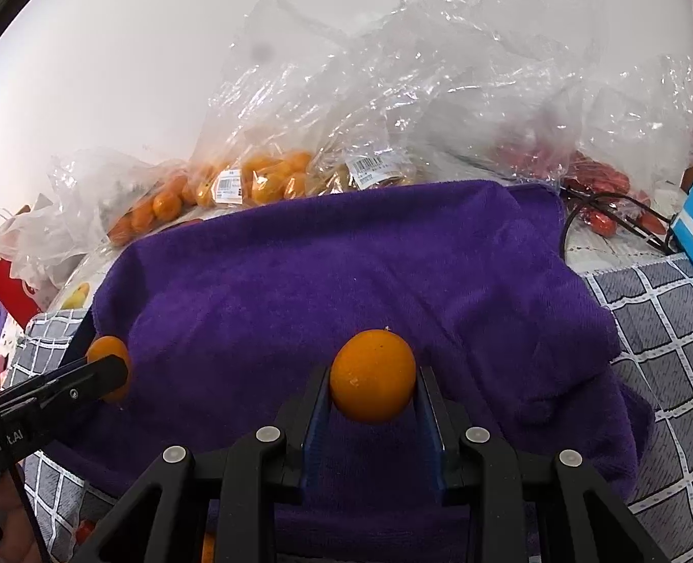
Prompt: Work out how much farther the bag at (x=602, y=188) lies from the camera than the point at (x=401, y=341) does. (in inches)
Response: Approximately 3.0 inches.

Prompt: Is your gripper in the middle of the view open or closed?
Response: Partly open, around an orange fruit

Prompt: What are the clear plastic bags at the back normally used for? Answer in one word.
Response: Packaging

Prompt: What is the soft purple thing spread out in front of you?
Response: It is a purple towel.

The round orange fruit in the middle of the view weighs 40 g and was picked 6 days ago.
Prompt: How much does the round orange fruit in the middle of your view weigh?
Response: 40 g

